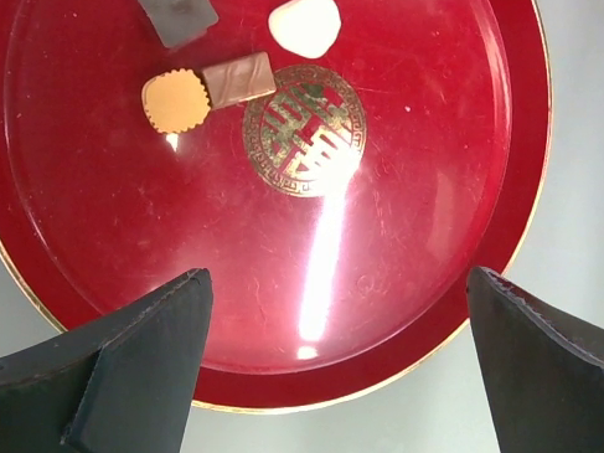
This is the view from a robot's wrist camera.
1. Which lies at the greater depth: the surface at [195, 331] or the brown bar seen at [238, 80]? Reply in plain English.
That's the brown bar seen at [238, 80].
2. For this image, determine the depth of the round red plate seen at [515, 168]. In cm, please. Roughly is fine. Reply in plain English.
Roughly 30 centimetres.
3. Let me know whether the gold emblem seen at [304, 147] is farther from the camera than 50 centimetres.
no
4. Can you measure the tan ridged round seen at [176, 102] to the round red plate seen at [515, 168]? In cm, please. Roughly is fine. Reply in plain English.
About 21 centimetres, straight-line.
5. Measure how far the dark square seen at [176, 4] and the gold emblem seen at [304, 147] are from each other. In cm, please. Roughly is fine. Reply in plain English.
Approximately 9 centimetres.
